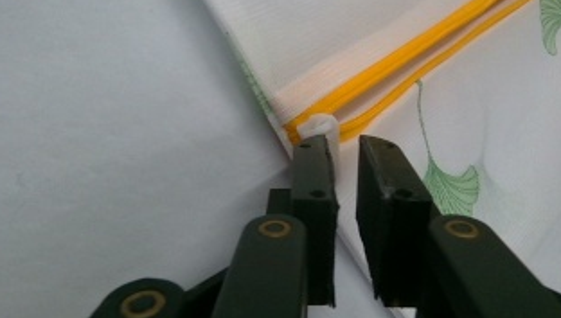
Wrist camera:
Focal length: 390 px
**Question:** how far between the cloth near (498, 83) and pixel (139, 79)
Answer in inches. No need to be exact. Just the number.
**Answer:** 6

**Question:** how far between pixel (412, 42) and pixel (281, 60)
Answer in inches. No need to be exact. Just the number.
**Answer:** 2

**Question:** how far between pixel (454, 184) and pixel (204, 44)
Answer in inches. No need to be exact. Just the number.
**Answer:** 4

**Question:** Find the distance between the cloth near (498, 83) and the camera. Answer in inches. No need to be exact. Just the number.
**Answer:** 7

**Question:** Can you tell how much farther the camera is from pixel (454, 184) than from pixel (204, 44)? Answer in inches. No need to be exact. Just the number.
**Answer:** 1

